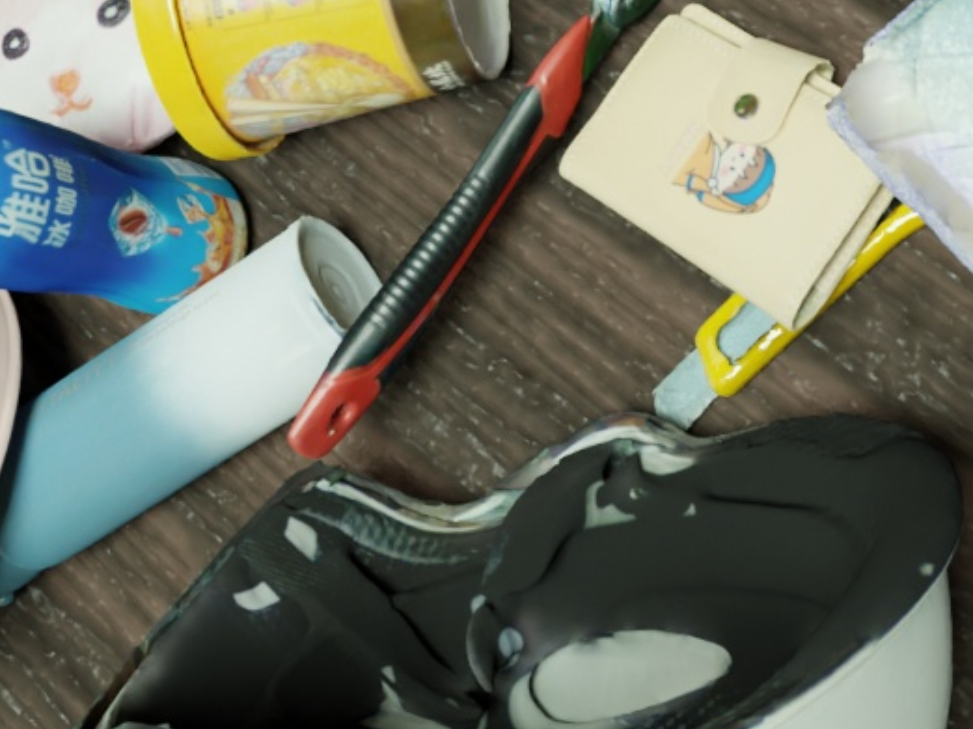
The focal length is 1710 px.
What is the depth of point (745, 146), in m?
0.601
